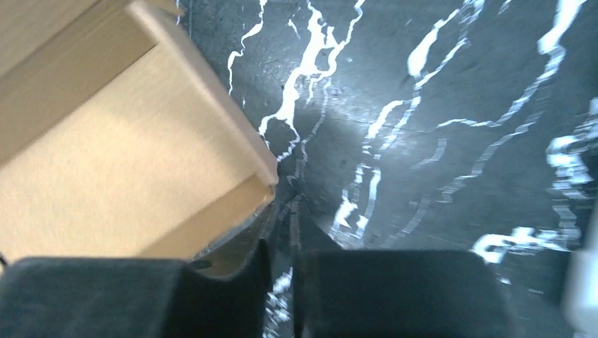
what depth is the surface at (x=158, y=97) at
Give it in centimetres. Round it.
That's 18 centimetres.

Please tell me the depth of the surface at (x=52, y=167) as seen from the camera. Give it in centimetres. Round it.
That's 18 centimetres.

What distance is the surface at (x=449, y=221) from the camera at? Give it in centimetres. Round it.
That's 18 centimetres.

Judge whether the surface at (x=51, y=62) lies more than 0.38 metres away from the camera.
no

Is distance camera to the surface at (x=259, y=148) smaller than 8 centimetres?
no

